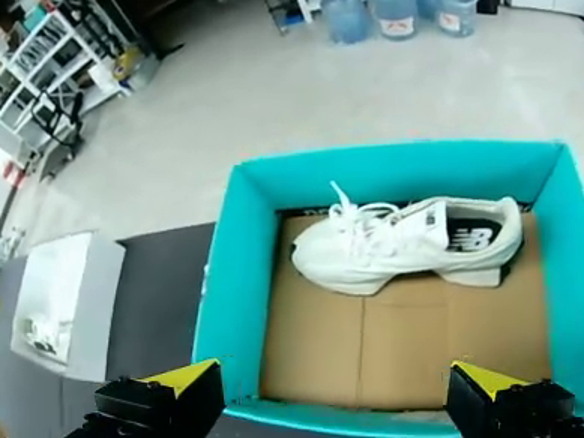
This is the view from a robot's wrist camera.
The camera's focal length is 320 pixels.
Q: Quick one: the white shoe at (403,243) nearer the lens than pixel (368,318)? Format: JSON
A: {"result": true}
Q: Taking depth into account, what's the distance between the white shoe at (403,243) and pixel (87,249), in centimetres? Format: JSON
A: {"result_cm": 57.0}
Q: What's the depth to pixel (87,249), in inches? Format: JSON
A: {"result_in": 21.2}
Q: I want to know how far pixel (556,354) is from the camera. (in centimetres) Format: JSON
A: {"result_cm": 25.6}
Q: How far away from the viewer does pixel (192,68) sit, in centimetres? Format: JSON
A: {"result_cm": 262.2}
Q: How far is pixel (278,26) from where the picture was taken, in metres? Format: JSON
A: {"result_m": 2.304}
